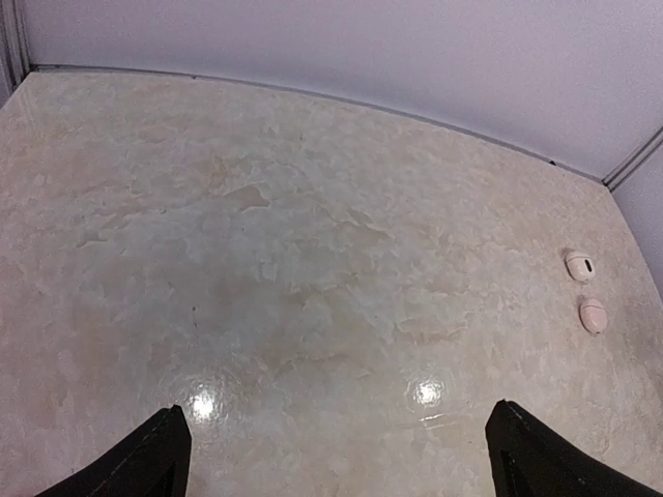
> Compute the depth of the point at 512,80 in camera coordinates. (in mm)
493
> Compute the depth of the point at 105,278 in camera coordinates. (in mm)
250
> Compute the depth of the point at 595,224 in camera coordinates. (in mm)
549
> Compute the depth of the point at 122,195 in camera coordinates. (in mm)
294
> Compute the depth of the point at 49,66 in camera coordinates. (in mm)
372
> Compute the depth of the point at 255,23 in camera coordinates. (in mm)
396
